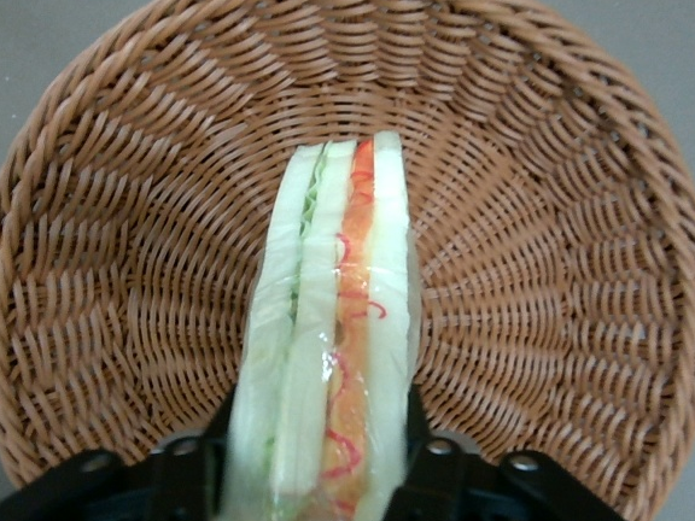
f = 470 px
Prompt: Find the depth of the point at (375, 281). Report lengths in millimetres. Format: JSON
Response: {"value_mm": 144}

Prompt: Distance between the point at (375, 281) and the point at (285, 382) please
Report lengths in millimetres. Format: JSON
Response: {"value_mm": 40}

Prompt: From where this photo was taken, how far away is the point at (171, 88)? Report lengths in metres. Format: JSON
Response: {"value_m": 0.192}

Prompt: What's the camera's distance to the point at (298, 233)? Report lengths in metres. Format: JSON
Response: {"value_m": 0.155}

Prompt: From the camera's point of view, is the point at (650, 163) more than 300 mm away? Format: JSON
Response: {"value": false}

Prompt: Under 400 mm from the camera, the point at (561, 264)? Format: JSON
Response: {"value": true}

